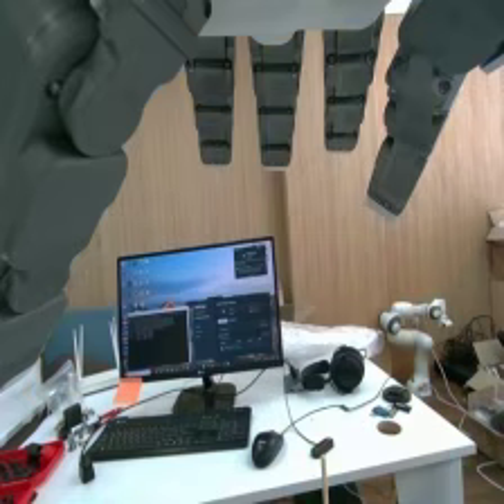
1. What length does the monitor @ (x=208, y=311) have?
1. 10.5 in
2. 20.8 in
2.
